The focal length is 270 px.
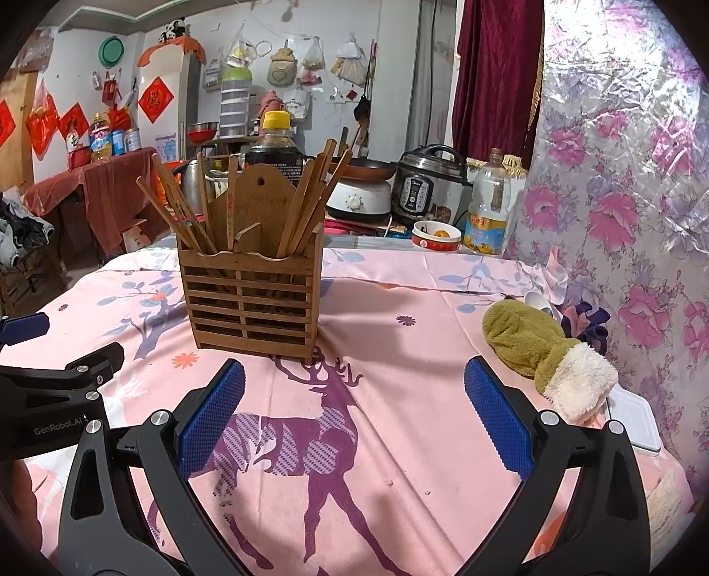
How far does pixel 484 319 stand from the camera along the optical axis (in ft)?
0.971

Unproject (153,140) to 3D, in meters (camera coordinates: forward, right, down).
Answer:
(1.656, -1.774, -1.259)

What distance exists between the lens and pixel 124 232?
1356 mm

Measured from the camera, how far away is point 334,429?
0.203 m

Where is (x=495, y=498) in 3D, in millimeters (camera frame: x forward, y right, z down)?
(137, 106, 163)

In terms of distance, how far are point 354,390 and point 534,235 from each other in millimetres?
577

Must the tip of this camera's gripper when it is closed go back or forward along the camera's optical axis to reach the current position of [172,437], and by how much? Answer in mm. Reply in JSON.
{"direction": "back", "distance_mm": 72}

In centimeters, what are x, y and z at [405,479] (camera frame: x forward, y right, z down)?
(16.0, 3.7, 14.5)

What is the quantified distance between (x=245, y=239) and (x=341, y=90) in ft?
7.545

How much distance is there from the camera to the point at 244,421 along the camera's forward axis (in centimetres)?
19.8

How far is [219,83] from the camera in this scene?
171.7cm

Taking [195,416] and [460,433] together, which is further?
[460,433]

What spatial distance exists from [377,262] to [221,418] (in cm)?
46.2

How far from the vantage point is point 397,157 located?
2.073 m

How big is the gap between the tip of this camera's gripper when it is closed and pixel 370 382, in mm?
135

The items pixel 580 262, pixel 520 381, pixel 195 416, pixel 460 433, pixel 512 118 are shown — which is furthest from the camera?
pixel 512 118

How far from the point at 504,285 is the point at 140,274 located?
0.737 metres

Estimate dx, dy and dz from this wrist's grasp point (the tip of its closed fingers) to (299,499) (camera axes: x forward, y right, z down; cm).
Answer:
(1.3, -4.0, 11.3)

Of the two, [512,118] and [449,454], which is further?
[512,118]

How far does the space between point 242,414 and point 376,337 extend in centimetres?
18.0

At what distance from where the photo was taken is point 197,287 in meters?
0.251

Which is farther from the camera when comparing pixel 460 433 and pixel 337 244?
pixel 337 244

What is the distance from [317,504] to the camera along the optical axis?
0.140 metres

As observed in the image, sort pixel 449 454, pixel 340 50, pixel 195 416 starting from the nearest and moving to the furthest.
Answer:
pixel 195 416, pixel 449 454, pixel 340 50

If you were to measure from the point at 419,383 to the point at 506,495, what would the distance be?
14.5 centimetres

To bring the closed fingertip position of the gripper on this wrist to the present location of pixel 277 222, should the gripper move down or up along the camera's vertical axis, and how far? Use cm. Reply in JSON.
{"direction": "up", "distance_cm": 10.2}

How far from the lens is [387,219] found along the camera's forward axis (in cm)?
88.1
